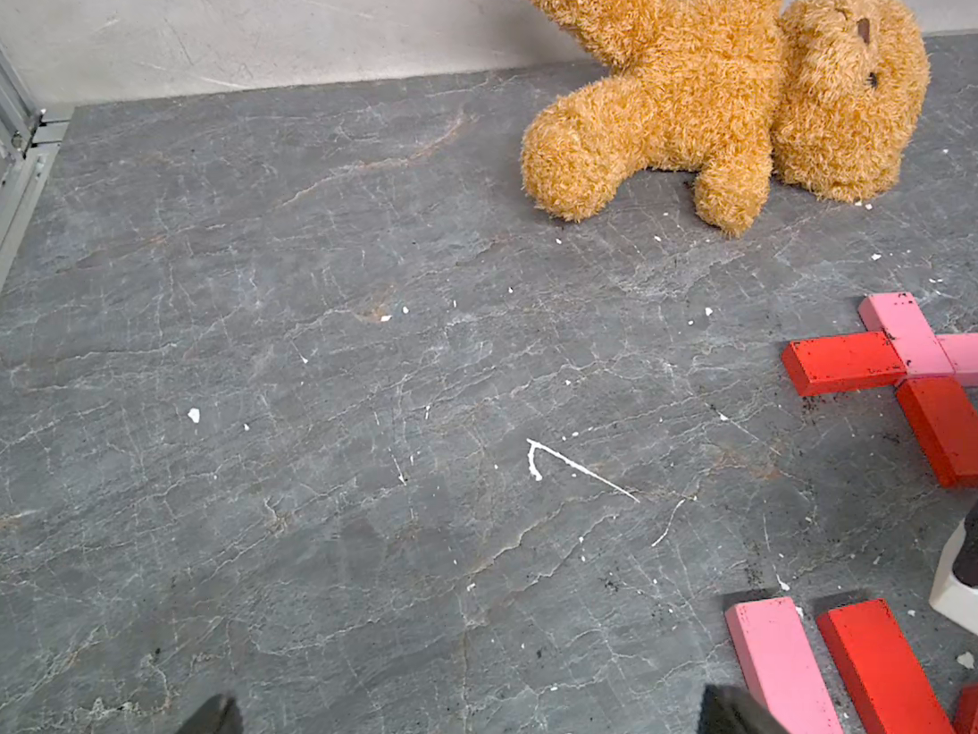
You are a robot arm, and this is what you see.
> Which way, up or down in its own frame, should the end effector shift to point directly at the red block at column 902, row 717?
down
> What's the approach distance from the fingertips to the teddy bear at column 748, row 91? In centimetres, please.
39.7 centimetres
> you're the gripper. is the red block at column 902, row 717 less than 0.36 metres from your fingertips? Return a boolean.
true
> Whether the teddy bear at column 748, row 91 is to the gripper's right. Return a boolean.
true
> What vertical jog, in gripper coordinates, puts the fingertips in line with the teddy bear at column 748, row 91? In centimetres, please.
up 7.7 centimetres
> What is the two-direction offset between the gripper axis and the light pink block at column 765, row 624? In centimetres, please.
right 13.5 centimetres, down 12.6 centimetres
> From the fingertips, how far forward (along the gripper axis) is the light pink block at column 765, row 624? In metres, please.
0.140 metres
